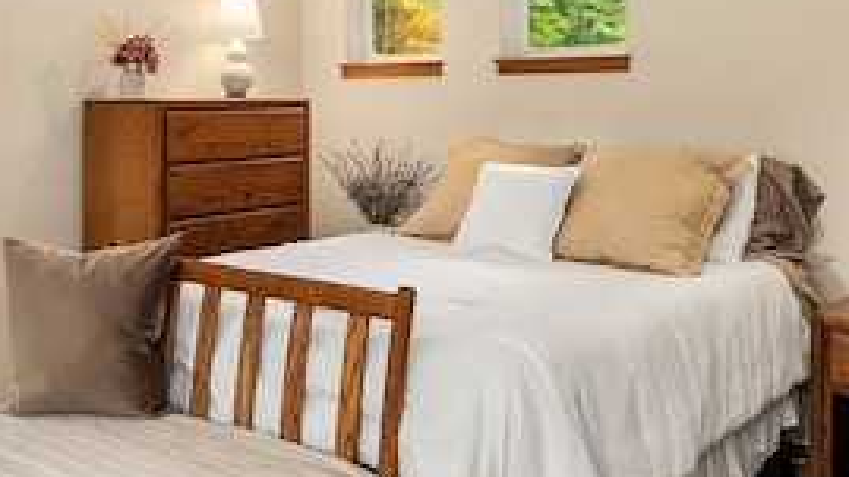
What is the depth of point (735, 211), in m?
3.541
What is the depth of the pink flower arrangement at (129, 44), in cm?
446.3
